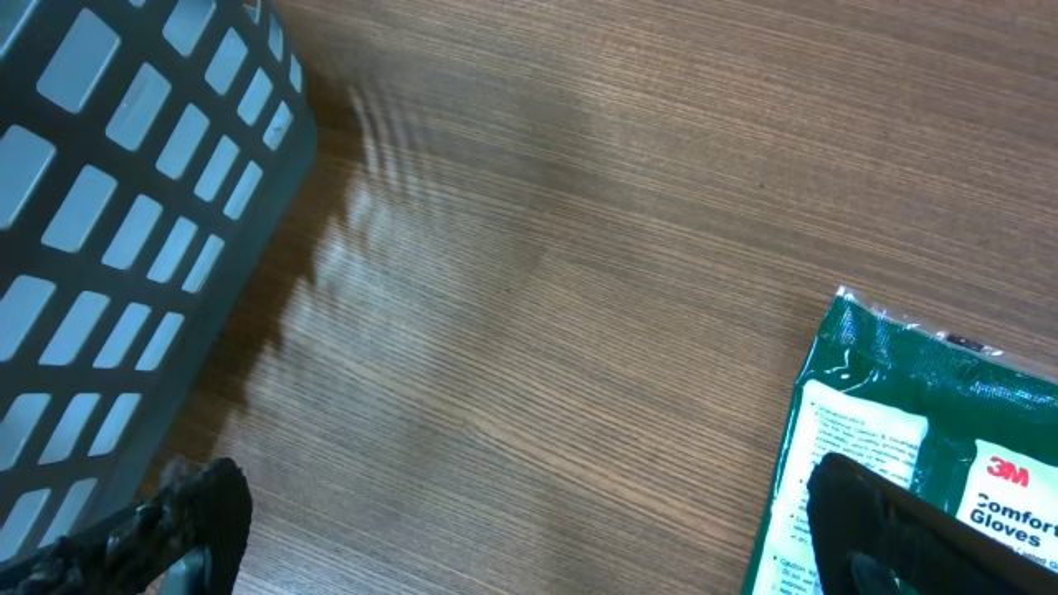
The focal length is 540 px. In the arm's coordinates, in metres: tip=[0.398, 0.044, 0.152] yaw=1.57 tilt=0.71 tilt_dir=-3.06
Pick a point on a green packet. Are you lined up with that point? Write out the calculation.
Green packet: at (916, 402)
Going straight down, the gripper lands at: (551, 457)
Error right in the picture ~ 0.162 m
Error up in the picture ~ 0.026 m
Picture right, in the arm's axes = (cos(yaw), sin(yaw)) = (cos(1.57), sin(1.57)) = (0.001, 1.000)
Picture up, in the arm's axes = (-sin(yaw), cos(yaw)) = (-1.000, 0.001)
Move = error right * picture right + error up * picture up = 0.162 * (0.001, 1.000) + 0.026 * (-1.000, 0.001) = (-0.026, 0.162) m
Goal = tip + move = (0.398, 0.044) + (-0.026, 0.162) = (0.372, 0.206) m
Length of the move = sqrt((-0.026)**2 + 0.162**2) = 0.164 m
Lined up (within 0.02 m)? 0.164 >= 0.02, so no
